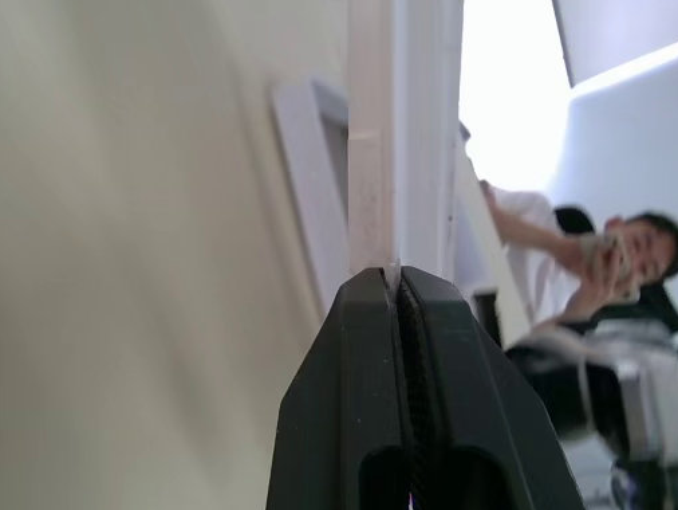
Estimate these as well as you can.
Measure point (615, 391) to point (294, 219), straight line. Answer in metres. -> 0.177 m.
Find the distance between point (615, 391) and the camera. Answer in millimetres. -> 259 mm.
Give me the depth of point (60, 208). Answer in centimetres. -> 13.4 cm.
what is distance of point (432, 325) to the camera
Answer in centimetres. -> 7.4 cm.
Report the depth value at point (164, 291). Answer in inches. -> 6.1 in.
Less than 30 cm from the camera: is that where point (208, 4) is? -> Yes.
